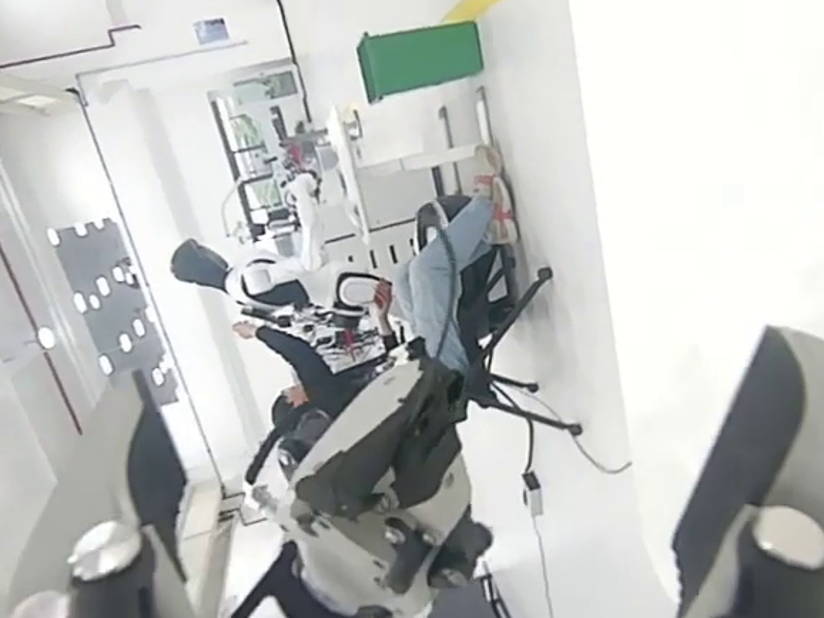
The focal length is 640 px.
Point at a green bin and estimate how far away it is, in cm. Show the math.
Position in the image: (414, 57)
Edge pixels: (360, 71), (479, 44)
Span in pixels = sqrt((479 - 360)^2 + (71 - 44)^2) = 122 px
Actual span ≈ 47.9 cm
Distance = focal length * actual span / span in pixels = 640 * 47.9 / 122 = 251.3 cm
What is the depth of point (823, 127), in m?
0.243
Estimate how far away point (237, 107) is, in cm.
646.1
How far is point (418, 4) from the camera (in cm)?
307.3
